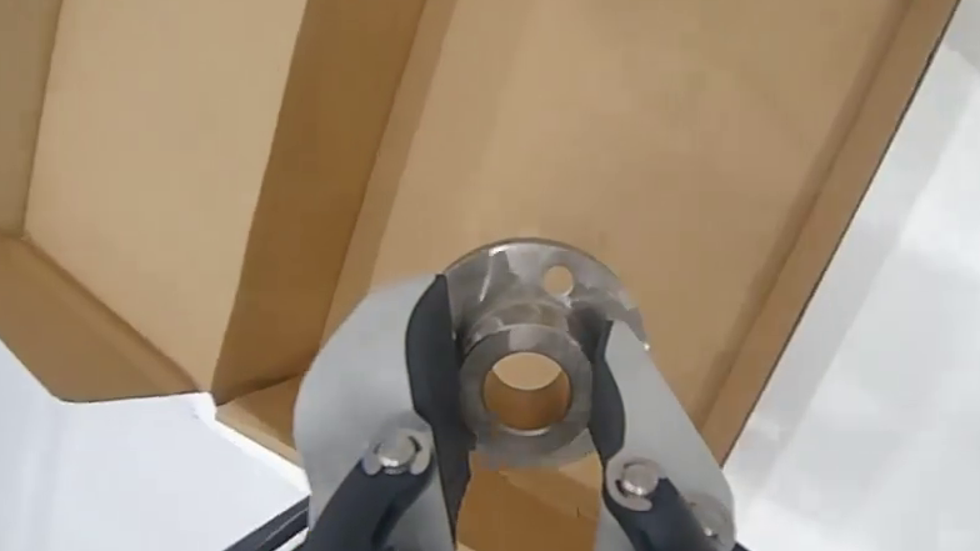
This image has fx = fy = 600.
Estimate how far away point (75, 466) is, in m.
1.21
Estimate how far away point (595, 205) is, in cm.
28.1
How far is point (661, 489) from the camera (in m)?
0.09
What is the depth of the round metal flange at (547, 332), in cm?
13.6
